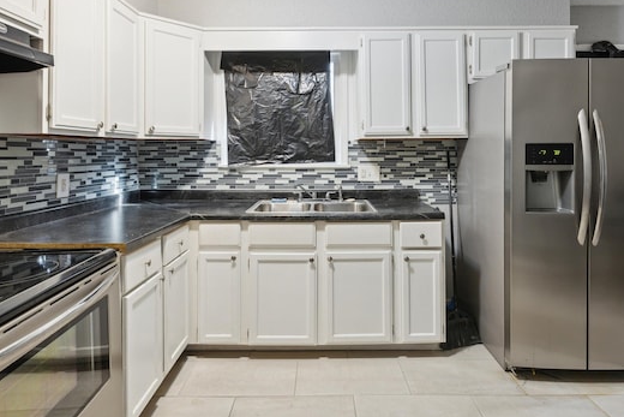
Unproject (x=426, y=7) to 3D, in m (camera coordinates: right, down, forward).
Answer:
(0.81, -1.42, 3.35)

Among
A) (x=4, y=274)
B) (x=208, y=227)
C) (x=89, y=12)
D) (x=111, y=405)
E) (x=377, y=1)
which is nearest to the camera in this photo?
(x=4, y=274)

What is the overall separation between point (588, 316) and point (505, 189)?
79 cm

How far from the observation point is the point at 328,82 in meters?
3.36

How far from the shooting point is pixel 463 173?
3206 millimetres

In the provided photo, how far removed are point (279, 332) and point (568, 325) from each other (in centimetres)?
158

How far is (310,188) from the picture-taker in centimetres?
341

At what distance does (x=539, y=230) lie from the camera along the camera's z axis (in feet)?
8.08

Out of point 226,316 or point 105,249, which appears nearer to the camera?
point 105,249

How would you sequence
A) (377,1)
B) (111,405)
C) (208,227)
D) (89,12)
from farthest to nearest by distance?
1. (377,1)
2. (208,227)
3. (89,12)
4. (111,405)

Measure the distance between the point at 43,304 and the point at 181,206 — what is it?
194cm

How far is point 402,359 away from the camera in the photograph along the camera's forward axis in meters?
2.79

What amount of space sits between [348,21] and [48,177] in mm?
2176

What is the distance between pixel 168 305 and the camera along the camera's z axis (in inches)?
94.4

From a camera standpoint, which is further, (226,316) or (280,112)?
(280,112)

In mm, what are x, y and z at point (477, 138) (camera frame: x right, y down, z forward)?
(1023, -431, 2927)

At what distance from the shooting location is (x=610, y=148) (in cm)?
242

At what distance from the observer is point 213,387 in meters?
2.49

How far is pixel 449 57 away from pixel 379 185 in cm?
98

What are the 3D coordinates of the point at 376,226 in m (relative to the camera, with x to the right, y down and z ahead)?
(0.37, 0.10, 2.74)

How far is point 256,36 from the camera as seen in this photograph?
314cm

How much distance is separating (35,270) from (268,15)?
2488 mm

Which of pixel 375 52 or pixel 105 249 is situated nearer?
pixel 105 249
